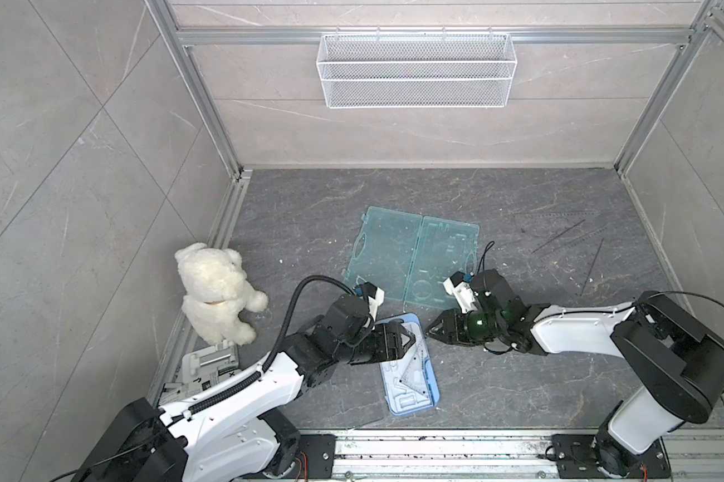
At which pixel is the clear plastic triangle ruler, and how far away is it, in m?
(570, 255), 1.041 m
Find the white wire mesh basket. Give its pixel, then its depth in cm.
(445, 75), 90.1 cm
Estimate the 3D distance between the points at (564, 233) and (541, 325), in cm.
49.6
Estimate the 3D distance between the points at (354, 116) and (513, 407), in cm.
80.4
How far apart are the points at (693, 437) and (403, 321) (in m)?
0.606
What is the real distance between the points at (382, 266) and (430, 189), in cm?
28.5
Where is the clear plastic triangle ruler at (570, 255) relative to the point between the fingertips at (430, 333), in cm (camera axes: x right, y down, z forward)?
36.9, -14.4, 16.8
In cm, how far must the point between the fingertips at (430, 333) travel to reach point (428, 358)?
5.1
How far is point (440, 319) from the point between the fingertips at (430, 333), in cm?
6.5
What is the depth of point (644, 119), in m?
1.116
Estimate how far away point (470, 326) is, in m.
0.788
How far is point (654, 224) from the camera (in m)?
1.150
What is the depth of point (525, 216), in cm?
111.8
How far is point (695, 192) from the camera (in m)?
0.979
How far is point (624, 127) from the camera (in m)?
1.158
